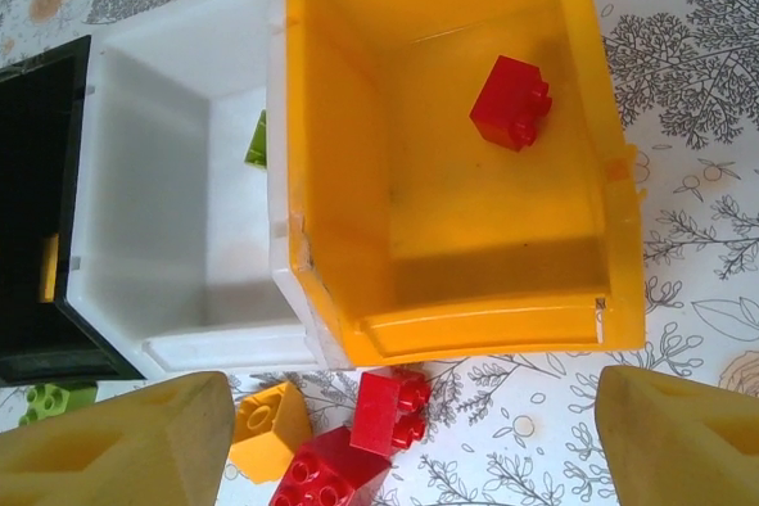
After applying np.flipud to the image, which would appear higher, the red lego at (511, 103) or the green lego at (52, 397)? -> The green lego
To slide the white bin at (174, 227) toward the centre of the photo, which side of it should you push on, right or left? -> Left
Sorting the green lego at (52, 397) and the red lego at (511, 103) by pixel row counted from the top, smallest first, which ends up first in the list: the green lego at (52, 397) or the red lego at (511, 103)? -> The red lego
